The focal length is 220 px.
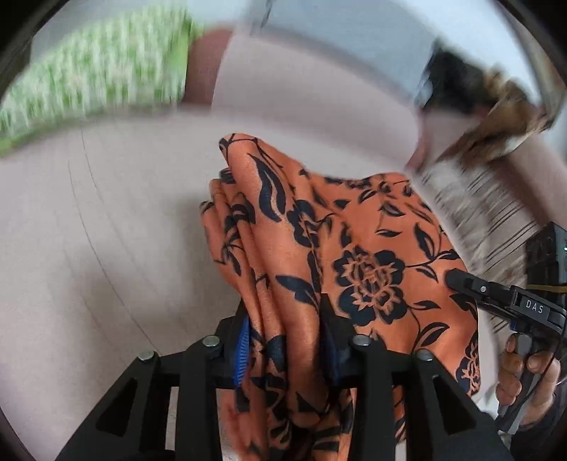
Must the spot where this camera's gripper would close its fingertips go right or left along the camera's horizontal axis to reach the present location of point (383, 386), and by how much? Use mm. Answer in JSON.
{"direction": "right", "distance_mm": 31}

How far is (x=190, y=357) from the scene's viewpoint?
0.214 ft

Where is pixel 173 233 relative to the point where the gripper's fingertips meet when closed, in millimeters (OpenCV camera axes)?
(-110, -46, 72)

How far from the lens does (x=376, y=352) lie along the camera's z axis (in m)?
0.067

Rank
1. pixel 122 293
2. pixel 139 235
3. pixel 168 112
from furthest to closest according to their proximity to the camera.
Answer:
pixel 168 112
pixel 139 235
pixel 122 293

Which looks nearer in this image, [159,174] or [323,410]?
[323,410]

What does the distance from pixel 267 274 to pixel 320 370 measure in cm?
5.0

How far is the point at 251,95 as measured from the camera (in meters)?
0.418

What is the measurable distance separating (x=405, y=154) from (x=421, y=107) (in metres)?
0.262

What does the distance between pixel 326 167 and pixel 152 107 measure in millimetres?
365

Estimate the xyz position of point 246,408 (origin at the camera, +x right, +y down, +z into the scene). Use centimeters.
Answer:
(-1.7, 8.2, 8.5)

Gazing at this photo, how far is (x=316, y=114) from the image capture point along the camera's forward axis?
0.468 metres

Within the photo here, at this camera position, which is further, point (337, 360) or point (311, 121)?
point (311, 121)

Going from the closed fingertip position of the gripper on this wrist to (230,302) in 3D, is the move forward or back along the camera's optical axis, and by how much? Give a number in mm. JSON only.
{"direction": "forward", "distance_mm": 49}

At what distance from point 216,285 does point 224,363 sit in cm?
12.2

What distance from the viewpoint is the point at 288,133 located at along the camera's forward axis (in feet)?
1.466

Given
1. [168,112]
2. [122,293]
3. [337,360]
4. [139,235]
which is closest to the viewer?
[337,360]

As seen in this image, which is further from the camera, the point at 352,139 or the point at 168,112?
the point at 352,139

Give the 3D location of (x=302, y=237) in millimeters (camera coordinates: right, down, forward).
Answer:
(10, -3, 106)

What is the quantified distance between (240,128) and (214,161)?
149 millimetres

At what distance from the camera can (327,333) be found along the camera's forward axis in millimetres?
84

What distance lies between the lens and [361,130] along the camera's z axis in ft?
1.672

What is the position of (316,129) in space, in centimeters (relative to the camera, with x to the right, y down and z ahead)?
(8.8, -28.9, 49.4)

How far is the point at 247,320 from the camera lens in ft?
0.309

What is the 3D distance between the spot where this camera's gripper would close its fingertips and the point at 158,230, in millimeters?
151

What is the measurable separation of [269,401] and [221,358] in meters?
0.037

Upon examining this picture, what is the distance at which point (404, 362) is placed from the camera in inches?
2.61
